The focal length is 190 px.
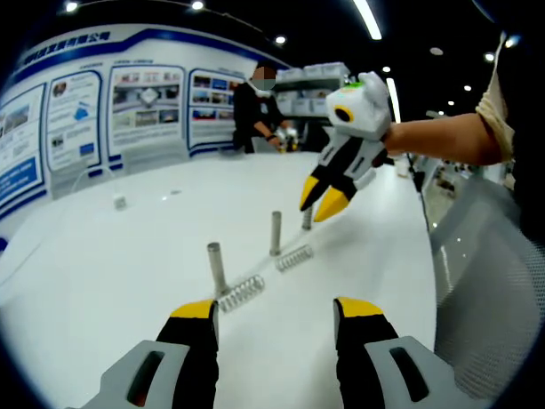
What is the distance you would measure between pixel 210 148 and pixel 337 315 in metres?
2.566

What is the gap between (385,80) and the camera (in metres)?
2.911

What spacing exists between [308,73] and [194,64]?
1.530 m

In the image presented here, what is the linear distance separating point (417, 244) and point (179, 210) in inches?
18.72

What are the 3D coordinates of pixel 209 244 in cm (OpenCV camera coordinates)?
(-5.5, 3.5, 15.6)

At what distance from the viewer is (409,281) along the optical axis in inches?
7.03

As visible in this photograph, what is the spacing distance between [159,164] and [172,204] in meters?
0.741

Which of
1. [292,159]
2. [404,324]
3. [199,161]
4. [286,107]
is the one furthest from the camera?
[286,107]

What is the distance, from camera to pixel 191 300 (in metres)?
0.159

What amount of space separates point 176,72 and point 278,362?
2.553m

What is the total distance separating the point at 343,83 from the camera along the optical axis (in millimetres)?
1879

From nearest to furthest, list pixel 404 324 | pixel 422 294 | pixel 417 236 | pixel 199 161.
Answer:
pixel 404 324, pixel 422 294, pixel 417 236, pixel 199 161

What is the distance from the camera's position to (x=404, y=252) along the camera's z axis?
23.7 centimetres

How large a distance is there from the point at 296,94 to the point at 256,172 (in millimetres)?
2857

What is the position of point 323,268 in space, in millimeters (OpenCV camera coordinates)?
(62, 78, 215)

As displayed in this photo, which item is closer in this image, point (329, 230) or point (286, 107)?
point (329, 230)

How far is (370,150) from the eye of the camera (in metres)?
0.208

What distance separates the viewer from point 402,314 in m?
0.135

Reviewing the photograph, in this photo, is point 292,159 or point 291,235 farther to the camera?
point 292,159

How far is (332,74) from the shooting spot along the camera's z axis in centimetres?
192.2

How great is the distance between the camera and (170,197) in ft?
1.448

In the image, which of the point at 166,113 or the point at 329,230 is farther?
the point at 166,113

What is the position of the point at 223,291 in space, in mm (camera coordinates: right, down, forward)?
(-49, 87, 171)
